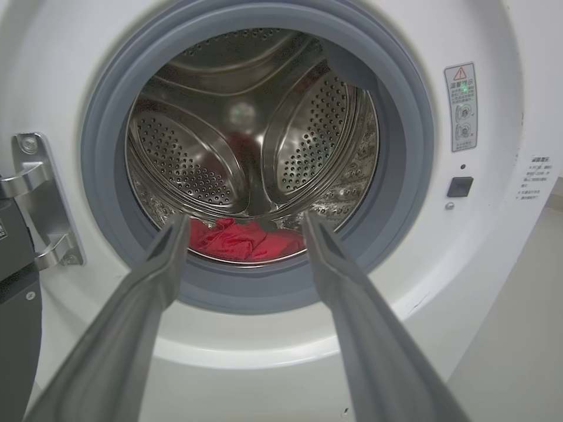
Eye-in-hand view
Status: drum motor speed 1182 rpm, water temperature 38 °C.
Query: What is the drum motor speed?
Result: The drum motor speed is 1182 rpm.
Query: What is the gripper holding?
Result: Nothing.
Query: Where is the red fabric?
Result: The red fabric is at the bottom of the washing machine drum.
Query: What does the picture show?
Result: A gripper's two fingers point toward an open front-loading washing machine with red fabric in its metal drum.
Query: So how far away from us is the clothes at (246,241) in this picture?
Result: 46.8 cm
